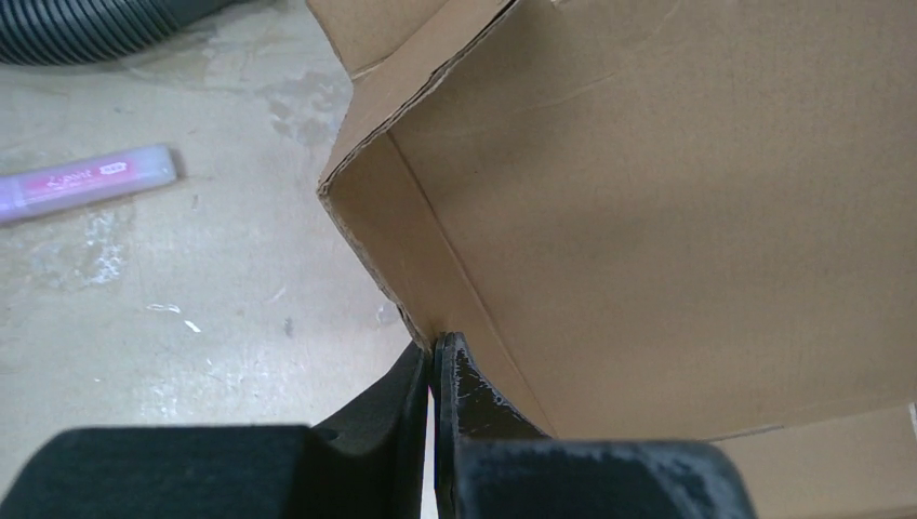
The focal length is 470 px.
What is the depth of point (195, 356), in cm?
26.4
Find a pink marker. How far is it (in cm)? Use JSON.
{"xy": [39, 191], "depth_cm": 25.0}
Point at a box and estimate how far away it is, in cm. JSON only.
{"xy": [619, 186], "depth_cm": 17.1}
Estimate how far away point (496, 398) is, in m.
0.092
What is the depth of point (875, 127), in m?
0.158
